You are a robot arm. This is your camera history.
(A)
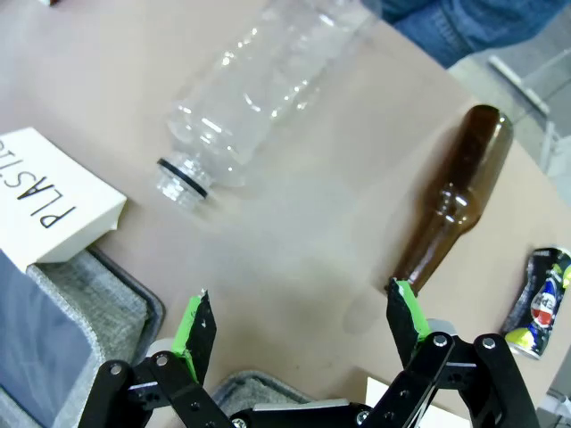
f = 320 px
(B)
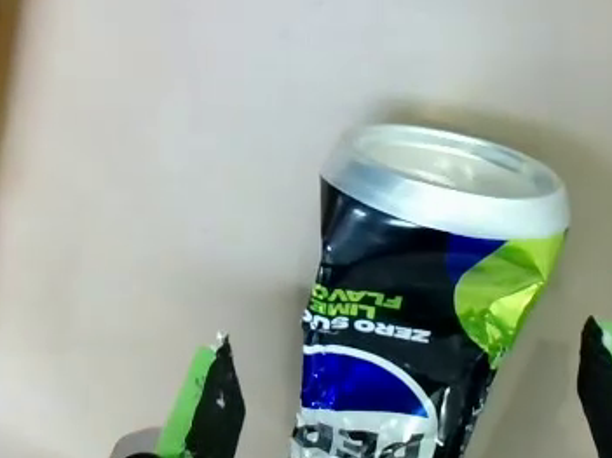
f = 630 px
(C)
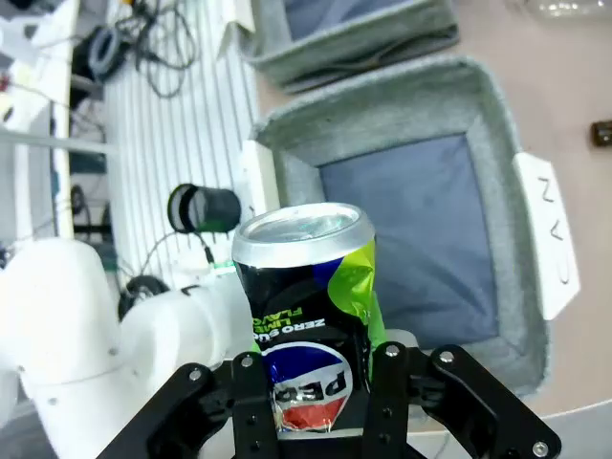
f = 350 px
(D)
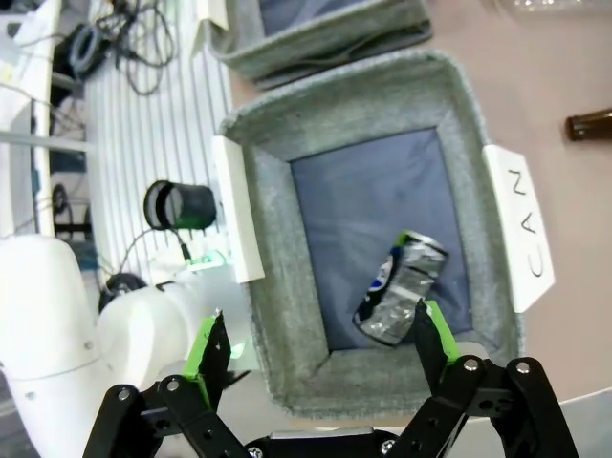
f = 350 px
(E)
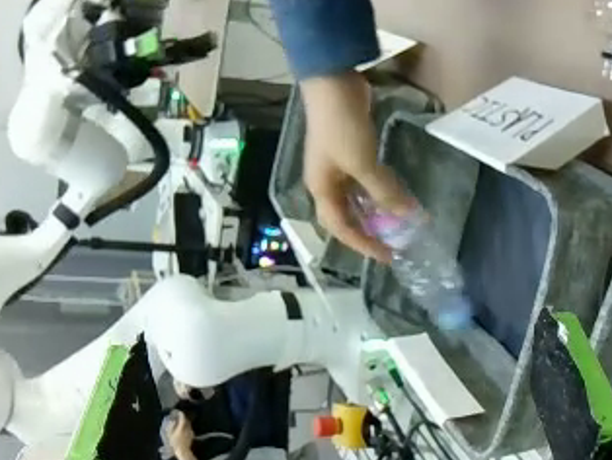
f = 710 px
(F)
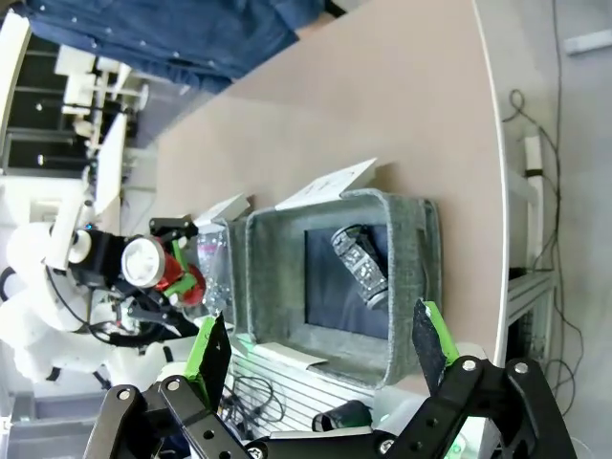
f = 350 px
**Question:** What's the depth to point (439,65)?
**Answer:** About 40.0 centimeters

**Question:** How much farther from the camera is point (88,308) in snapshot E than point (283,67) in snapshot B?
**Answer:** 511.3 centimeters

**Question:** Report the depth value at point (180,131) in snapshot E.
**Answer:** About 212.9 centimeters

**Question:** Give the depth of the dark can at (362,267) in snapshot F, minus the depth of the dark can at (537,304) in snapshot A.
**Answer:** 21.4 centimeters

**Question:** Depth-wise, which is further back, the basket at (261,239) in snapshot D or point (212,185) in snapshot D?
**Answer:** Point (212,185) in snapshot D

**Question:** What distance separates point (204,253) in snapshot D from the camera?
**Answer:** About 57.0 centimeters

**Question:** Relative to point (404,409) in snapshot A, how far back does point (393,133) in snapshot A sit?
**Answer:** About 20.8 centimeters

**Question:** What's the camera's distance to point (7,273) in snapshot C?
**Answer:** About 21.8 centimeters

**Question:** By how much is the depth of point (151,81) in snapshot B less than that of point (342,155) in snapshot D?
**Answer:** 20.0 centimeters

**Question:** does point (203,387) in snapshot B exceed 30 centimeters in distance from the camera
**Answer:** No

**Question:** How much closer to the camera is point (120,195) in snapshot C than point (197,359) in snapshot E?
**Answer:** 27.8 centimeters

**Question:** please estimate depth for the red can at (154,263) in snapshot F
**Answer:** About 34.3 centimeters

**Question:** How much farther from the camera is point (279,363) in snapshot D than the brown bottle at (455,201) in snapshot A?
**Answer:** 9.1 centimeters

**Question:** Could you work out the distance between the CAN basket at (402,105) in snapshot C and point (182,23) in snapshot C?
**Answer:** About 58.9 centimeters

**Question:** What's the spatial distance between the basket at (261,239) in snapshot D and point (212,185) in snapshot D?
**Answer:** About 29.6 centimeters

